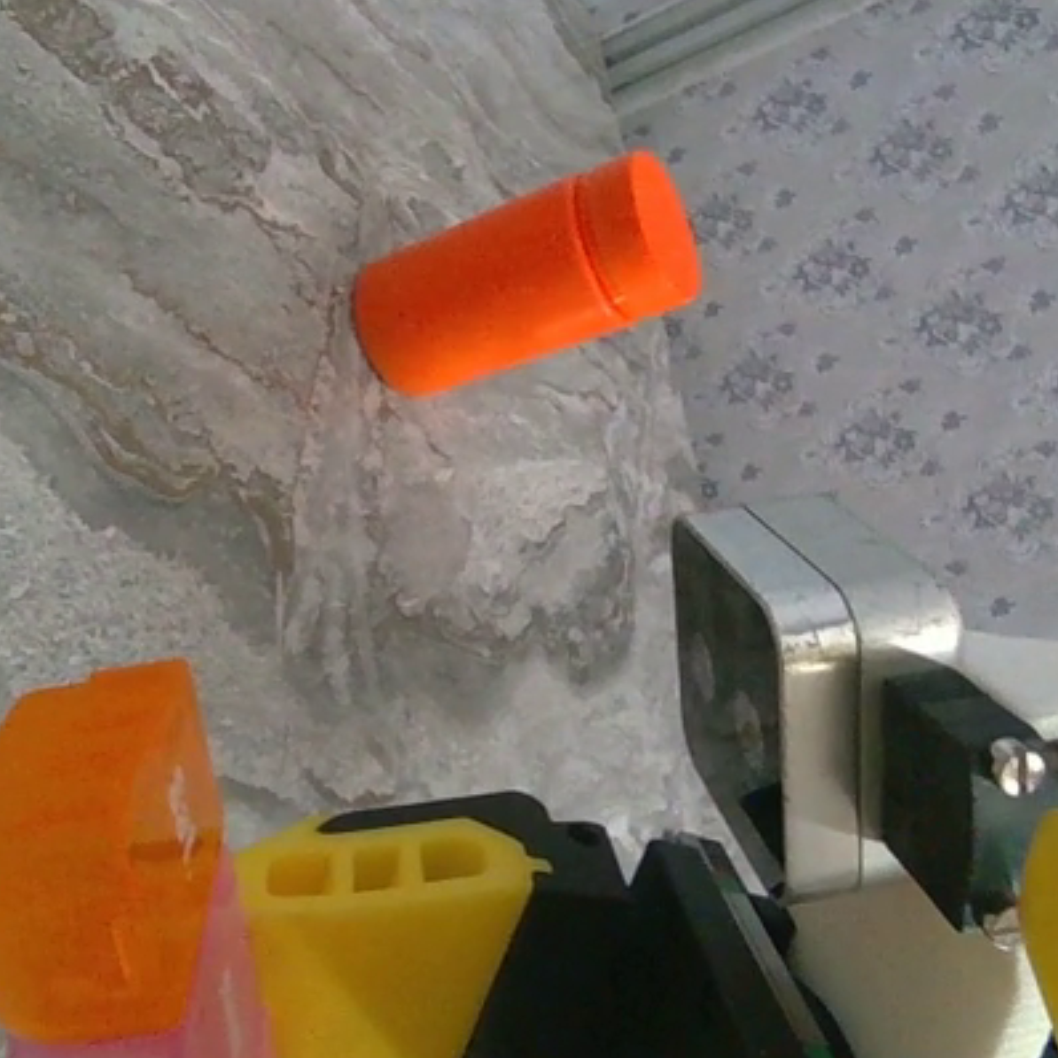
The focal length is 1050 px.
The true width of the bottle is two inches.
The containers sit four inches from the camera.
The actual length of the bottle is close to five inches.
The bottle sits thirteen inches from the camera.
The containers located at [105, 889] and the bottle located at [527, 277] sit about ten inches from each other.
